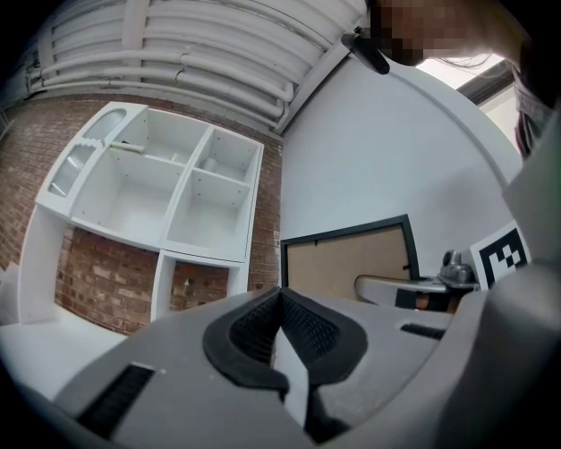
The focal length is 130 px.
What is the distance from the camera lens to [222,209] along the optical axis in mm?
747

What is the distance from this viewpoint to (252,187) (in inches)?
23.68

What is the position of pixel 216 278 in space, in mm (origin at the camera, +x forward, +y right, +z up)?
(667, -351, -295)

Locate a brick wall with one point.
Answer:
(92,264)

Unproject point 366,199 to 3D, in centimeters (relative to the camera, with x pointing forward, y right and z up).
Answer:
(47.6, 34.0, 9.8)

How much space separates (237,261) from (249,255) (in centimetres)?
5.0

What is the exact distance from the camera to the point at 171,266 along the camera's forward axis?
0.460 m

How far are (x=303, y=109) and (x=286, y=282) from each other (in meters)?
1.703

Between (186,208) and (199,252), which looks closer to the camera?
(199,252)

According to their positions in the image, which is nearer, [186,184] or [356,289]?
[356,289]

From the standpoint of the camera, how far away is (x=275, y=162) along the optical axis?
1.253 metres

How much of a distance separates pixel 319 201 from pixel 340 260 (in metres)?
0.581

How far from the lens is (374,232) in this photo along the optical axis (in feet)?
0.519

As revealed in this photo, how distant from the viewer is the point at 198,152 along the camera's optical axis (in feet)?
1.673

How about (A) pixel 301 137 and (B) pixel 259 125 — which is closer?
(A) pixel 301 137

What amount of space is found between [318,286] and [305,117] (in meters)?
1.489

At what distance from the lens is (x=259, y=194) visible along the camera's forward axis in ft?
3.390

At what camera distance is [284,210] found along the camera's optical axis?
102.7 centimetres
